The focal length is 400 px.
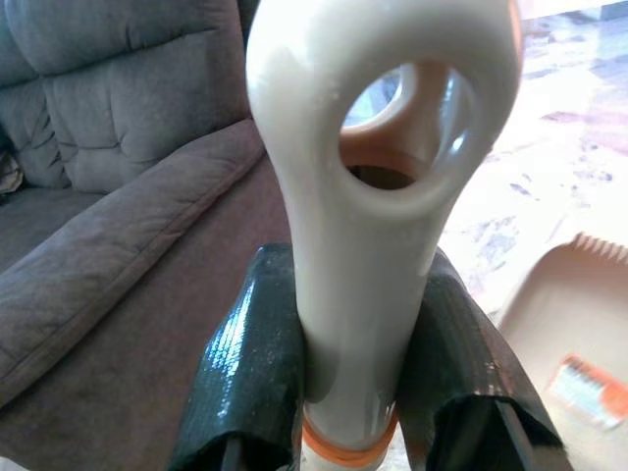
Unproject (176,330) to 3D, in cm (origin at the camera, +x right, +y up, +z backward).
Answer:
(-24.3, -16.3, -67.6)

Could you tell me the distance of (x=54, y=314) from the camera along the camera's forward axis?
513 mm

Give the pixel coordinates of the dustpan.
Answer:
[580, 334]

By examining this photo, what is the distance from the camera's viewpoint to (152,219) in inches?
25.51

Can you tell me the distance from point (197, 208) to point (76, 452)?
406 millimetres

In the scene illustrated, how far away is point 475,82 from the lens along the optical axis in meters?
0.058

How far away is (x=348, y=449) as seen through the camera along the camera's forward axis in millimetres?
87

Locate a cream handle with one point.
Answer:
[362, 195]

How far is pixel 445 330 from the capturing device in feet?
0.210

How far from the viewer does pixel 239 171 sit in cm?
82.1

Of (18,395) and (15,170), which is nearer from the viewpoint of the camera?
(18,395)

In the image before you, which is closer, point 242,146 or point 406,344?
point 406,344

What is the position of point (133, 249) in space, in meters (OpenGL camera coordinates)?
(-0.281, -0.024, -0.604)

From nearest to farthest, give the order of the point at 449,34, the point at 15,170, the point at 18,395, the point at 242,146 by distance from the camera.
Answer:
the point at 449,34 → the point at 18,395 → the point at 242,146 → the point at 15,170

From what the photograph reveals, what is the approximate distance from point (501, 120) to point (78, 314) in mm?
593

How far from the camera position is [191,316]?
707 millimetres

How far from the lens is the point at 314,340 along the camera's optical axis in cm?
6.5

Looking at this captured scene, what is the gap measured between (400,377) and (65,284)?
1.939 ft

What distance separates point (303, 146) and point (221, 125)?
0.852 metres
